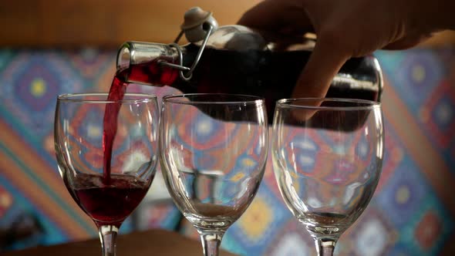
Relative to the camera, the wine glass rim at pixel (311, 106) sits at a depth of 0.558 m.
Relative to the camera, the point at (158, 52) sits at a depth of 0.703 m.
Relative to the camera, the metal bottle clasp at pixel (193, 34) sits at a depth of 0.763 m.
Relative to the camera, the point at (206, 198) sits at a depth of 0.580 m.
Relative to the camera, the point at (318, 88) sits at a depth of 0.729 m.
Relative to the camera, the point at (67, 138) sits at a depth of 0.618 m.
